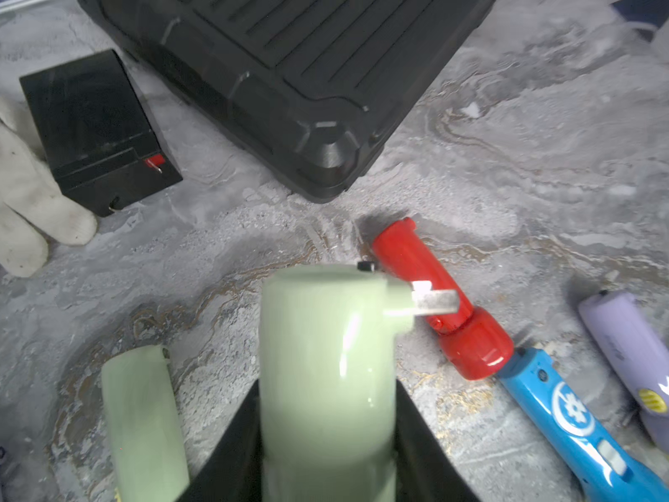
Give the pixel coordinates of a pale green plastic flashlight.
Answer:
[326, 338]

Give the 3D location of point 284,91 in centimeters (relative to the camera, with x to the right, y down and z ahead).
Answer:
(-3.4, -10.1, 18.5)

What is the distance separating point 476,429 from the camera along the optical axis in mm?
228

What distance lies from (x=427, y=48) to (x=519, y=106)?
16.9 centimetres

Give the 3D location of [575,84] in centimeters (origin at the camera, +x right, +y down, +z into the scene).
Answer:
(28.6, -18.5, 32.7)

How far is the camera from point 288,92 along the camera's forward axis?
0.607 ft

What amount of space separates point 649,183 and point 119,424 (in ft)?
1.705

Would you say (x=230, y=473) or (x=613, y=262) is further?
(x=613, y=262)

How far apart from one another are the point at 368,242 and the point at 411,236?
4.1cm

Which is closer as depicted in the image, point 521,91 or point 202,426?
point 202,426

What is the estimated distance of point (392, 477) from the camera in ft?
0.243

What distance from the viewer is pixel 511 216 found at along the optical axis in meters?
0.276

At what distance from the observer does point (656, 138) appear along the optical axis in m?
0.324

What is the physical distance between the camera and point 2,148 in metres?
0.202

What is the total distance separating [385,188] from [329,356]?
219mm

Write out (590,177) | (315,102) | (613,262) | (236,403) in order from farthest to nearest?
(590,177) > (613,262) > (236,403) > (315,102)

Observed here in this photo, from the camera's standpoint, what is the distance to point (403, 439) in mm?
75

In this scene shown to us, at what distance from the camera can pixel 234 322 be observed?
0.726 ft
